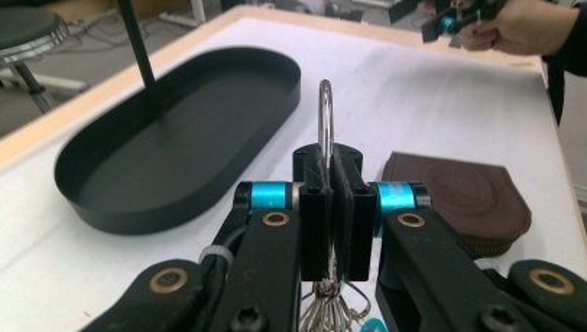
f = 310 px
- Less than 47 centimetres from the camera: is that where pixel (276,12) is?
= No
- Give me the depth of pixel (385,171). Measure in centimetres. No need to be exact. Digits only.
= 27
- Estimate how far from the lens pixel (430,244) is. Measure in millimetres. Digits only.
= 64
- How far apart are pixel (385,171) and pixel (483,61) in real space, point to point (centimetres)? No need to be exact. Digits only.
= 33
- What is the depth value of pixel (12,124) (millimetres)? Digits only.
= 1376
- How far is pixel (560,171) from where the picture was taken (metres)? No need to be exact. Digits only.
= 0.31
